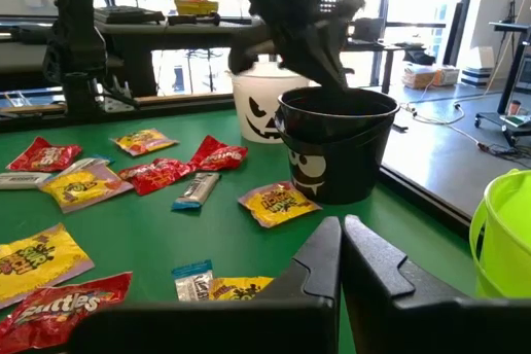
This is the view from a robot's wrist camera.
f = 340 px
Along the gripper's pointing direction, would the red squarish packet near (36, 327) lie beyond a 97 mm advance?
no

Does the red squarish packet near (36, 327) lie left or right of the jaws? Reply in plain English.
I'm going with left.

What vertical jog, in the end effector's frame, puts the fingertips in line with the red squarish packet near (36, 327) (millimeters)? Reply in plain English.
I'd say 120 mm down.

For alignment with the red candy packet near (217, 156), would you move the gripper left or right? Reply in plain English.
The answer is left.

